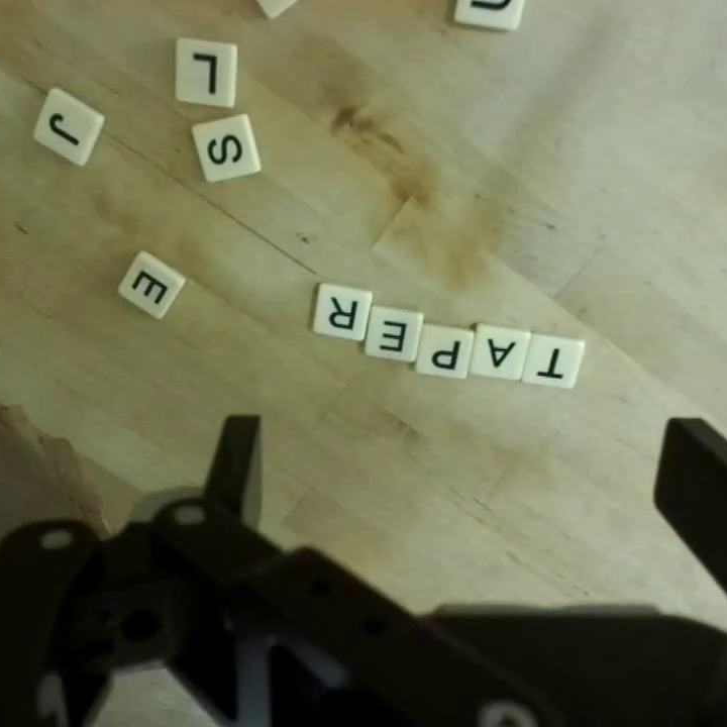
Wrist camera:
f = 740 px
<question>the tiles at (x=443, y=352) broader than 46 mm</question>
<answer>no</answer>
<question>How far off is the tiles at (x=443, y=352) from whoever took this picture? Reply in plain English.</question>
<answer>Its depth is about 265 mm.</answer>
